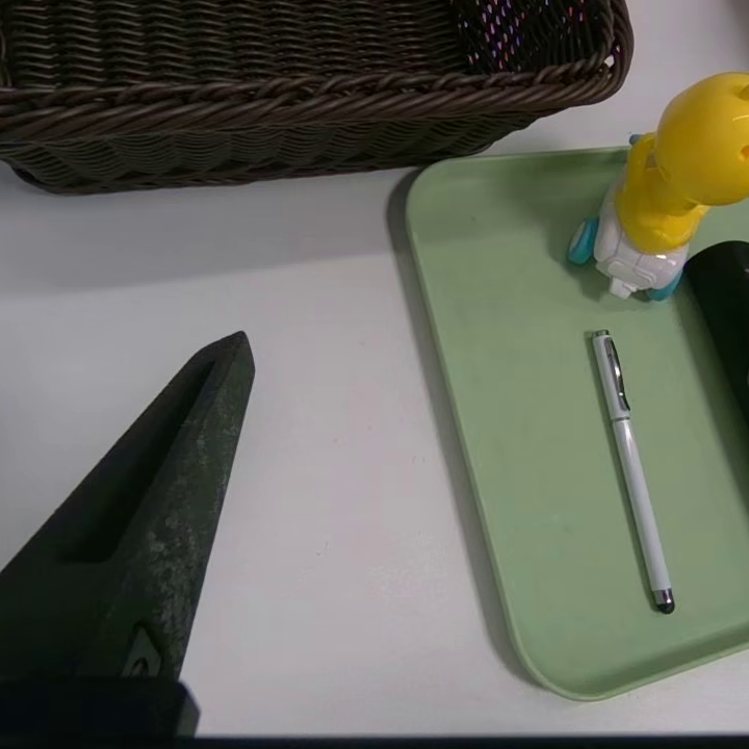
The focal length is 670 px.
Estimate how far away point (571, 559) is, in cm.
30.8
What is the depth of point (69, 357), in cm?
28.8
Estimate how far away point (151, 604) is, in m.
0.077
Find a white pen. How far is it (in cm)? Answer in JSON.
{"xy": [608, 357], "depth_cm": 34.0}
